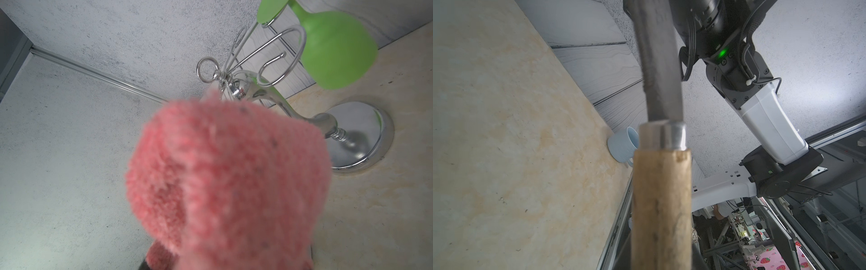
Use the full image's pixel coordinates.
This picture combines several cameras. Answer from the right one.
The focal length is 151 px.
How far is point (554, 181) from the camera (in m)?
0.305
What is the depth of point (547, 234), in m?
0.256
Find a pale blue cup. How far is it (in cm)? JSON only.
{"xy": [622, 147], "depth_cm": 49.7}
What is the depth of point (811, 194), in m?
0.483
